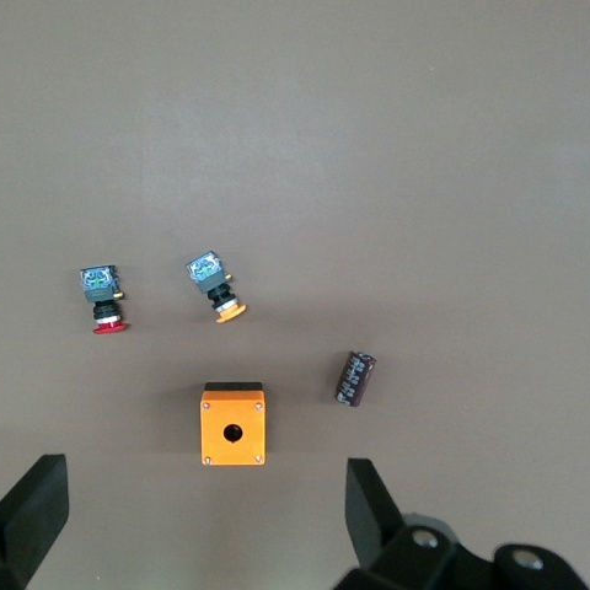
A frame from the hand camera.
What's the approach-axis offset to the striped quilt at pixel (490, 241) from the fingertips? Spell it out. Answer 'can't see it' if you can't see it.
can't see it
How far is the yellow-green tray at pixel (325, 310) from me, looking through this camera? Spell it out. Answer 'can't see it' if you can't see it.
can't see it
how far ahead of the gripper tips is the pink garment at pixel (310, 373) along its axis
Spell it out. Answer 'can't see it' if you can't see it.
can't see it
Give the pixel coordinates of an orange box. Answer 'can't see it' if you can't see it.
(234, 428)
